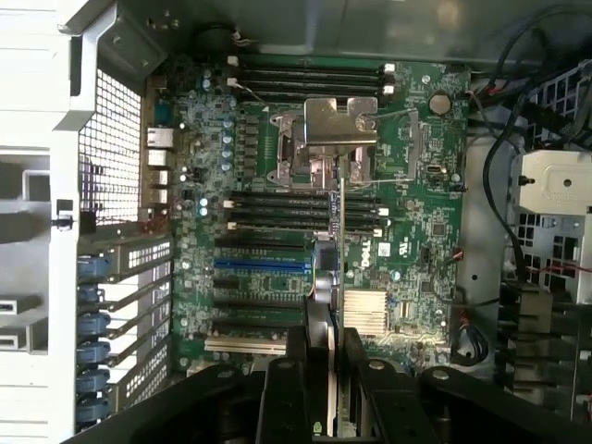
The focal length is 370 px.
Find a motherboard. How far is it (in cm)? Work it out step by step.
Pixel: (262, 185)
Edges: (171, 211), (460, 219)
Apparent size = sqrt((460 - 171)^2 + (219 - 211)^2) = 289 px
Physical size: about 28.5 cm
Depth = focal length * physical size / apparent size = 370 * 28.5 / 289 = 36.5 cm
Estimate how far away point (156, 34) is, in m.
0.280
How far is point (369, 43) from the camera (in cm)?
32.4
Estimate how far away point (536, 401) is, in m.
0.294
